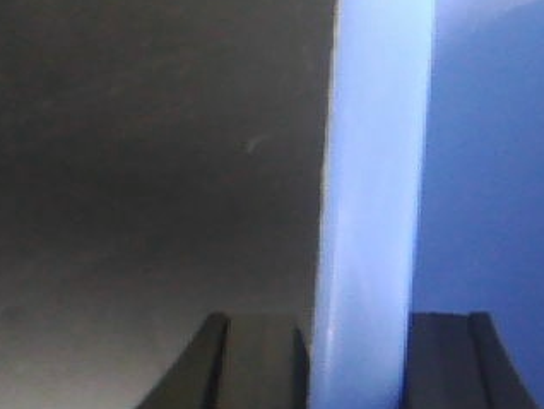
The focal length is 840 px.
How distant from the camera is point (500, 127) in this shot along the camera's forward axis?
16.7 centimetres

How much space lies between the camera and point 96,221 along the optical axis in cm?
32.5

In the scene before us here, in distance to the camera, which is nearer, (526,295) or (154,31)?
(526,295)

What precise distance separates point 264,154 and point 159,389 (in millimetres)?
264

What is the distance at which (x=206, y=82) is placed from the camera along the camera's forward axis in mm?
346

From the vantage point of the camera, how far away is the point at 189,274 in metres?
0.34

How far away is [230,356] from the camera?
0.10m

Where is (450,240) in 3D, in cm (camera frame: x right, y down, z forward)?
(3.6, 0.7, 16.7)

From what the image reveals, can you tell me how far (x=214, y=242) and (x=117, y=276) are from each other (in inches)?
1.58

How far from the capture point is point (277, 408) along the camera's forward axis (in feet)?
0.28

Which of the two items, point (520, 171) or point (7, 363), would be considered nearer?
point (520, 171)

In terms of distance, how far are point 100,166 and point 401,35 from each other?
0.25 metres

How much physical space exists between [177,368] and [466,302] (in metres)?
0.09

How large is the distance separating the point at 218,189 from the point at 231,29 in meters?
0.07

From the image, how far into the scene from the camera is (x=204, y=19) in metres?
0.34

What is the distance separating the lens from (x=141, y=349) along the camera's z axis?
334 mm

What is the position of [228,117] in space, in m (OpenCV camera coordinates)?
(-0.018, -0.036, 0.348)

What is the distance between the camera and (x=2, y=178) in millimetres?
311

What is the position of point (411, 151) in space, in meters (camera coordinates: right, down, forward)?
(0.015, -0.006, 0.090)

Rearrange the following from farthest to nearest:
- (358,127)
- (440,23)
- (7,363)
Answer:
(7,363) → (440,23) → (358,127)

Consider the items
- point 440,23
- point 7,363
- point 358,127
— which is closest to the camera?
point 358,127

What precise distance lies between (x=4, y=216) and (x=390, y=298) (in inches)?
9.67

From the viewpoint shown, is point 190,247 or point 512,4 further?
point 190,247
